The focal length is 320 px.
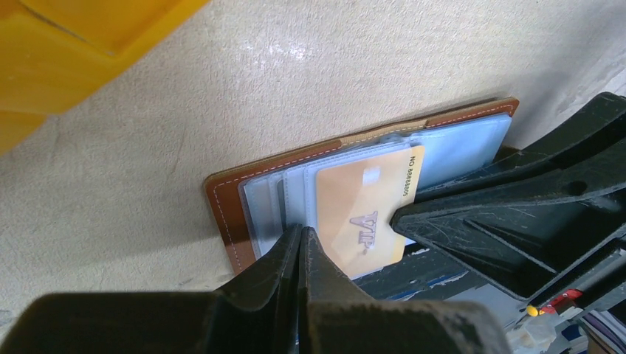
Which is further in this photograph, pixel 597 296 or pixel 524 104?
pixel 524 104

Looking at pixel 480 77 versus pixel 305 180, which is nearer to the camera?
pixel 305 180

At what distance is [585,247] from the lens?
0.469ft

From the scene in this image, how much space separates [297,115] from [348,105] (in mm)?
22

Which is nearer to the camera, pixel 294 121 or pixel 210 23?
pixel 210 23

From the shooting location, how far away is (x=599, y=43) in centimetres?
18.1

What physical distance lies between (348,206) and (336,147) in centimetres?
3.3

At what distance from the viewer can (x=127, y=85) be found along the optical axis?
88 mm

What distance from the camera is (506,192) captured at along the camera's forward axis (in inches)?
5.85

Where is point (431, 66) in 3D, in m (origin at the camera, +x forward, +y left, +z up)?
(0.134, -0.048, 0.048)

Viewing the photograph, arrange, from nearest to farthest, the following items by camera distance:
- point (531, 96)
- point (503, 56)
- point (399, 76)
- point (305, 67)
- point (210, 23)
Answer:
point (210, 23), point (305, 67), point (399, 76), point (503, 56), point (531, 96)

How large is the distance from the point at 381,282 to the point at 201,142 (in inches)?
7.53

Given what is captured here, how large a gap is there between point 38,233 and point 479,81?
0.622 feet

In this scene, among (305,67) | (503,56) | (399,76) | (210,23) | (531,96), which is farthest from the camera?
(531,96)

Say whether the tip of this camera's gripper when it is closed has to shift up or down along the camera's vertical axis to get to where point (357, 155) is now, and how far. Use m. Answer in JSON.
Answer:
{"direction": "up", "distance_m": 0.034}

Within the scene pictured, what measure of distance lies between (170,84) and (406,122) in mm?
99

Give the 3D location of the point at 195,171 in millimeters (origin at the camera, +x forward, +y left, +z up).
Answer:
(114, 44, 3)

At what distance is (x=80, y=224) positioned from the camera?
0.107 meters

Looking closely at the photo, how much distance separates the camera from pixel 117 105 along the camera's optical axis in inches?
3.52

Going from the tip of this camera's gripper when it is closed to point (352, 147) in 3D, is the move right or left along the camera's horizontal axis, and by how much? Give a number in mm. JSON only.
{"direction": "right", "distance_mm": 23}

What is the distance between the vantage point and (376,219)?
0.165 m

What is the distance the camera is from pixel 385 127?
0.142 metres

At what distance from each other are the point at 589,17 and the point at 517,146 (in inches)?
3.19

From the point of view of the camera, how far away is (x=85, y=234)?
0.110 m

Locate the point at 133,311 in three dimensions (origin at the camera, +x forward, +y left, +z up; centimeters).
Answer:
(3.1, 1.8, -1.3)

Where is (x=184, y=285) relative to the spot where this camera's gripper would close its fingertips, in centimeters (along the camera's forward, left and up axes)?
(0.4, 5.7, -2.7)

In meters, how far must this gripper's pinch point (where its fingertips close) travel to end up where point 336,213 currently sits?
0.019
